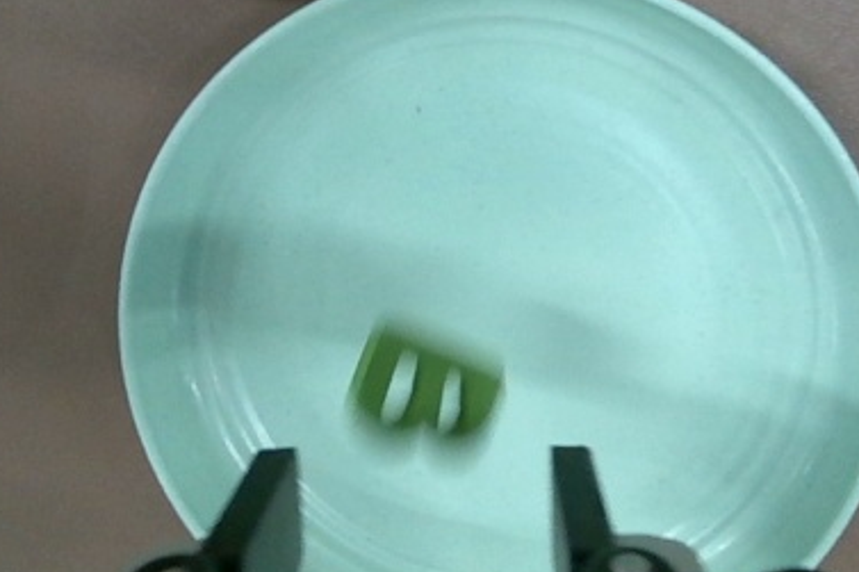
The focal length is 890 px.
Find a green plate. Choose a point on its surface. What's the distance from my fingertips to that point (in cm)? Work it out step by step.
Where the fingertips would meet: pixel (423, 488), depth ~ 16.4 cm
Green plate: pixel (518, 165), depth ~ 23.5 cm
Ahead = object depth - fingertip depth = 23.5 - 16.4 = 7.1 cm
Right of the fingertips ~ 2.1 cm
Down from the fingertips ~ -6.0 cm
Straight-line distance = sqrt(ahead**2 + right**2 + down**2) = sqrt(7.1**2 + 2.1**2 + (-6.0)**2) = 9.5 cm
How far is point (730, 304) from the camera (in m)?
0.236
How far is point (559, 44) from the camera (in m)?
0.223
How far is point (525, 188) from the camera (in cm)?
23.6
